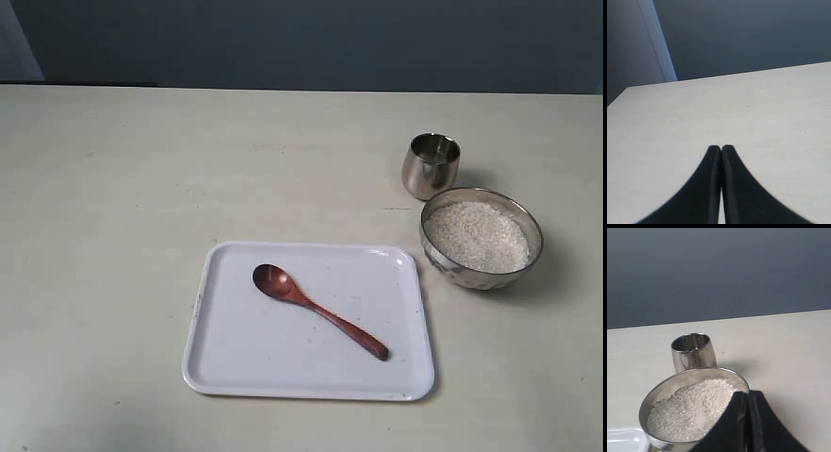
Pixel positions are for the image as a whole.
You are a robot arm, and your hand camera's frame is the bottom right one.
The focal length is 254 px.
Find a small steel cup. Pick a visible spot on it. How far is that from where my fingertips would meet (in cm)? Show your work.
Where the fingertips would meet: pixel (748, 409), depth ≈ 12.0 cm
Small steel cup: pixel (692, 352), depth ≈ 41.1 cm
Ahead = object depth - fingertip depth = 41.1 - 12.0 = 29.1 cm
Right of the fingertips ≈ -9.2 cm
Down from the fingertips ≈ -1.4 cm
Total distance = √(ahead² + right² + down²) = √(29.1² + (-9.2)² + (-1.4)²) = 30.6 cm
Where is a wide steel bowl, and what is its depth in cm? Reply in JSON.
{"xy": [654, 401], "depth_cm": 34.4}
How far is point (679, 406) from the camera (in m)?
0.354
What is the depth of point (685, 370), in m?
0.430
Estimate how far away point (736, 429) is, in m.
0.083
